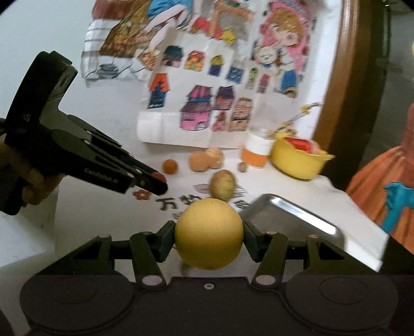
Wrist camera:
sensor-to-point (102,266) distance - 5.8 centimetres
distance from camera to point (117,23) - 24.6 centimetres
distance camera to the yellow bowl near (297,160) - 50.5 centimetres
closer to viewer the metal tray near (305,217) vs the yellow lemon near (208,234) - the yellow lemon
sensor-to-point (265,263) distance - 6.7 centimetres
